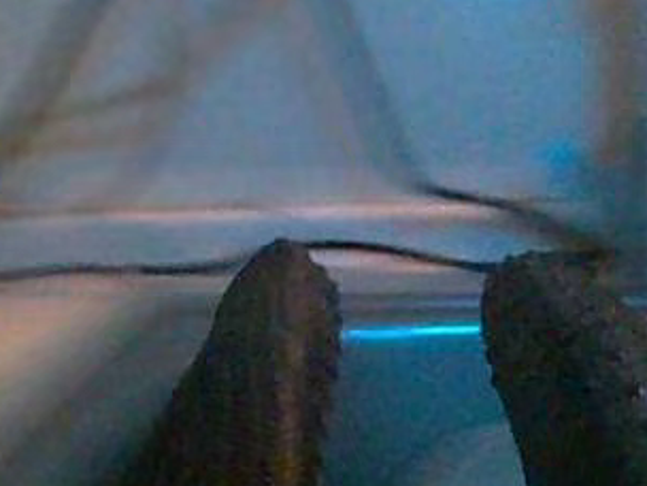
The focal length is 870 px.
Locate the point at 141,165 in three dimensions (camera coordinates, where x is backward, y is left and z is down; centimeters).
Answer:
(-50.3, 10.5, -4.5)

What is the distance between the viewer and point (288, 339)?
0.265ft

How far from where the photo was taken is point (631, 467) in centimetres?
6.4

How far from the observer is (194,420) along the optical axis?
0.237 ft

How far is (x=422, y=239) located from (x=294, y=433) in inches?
17.03

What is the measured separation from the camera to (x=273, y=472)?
6.7 centimetres

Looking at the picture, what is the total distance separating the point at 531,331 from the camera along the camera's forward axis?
8.8 centimetres

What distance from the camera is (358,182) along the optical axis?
19.77 inches

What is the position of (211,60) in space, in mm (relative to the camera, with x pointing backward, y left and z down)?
(-482, 62, -101)

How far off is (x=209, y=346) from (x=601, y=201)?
0.429 metres

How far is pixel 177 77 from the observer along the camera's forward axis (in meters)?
0.486

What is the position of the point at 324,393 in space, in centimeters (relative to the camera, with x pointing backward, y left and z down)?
(-8.0, 0.0, 1.4)

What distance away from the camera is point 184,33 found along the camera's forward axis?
47.8 centimetres

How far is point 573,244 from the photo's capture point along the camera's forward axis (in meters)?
0.480
